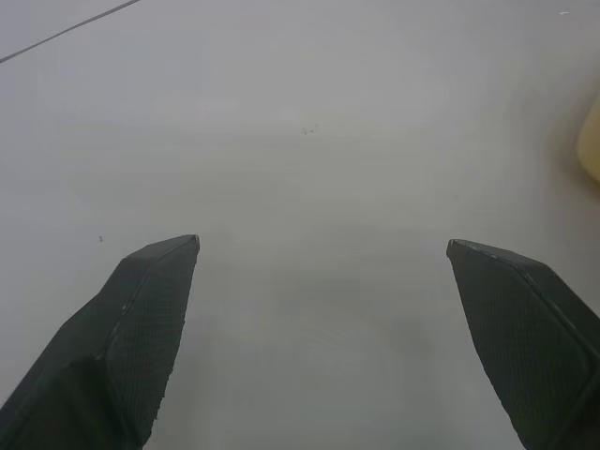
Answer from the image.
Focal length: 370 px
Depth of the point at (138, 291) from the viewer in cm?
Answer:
6.5 cm
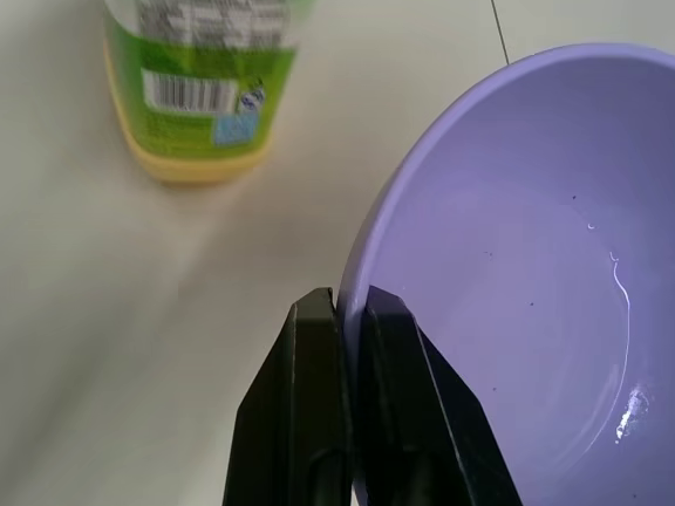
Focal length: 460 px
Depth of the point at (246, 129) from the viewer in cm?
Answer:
17.3 cm
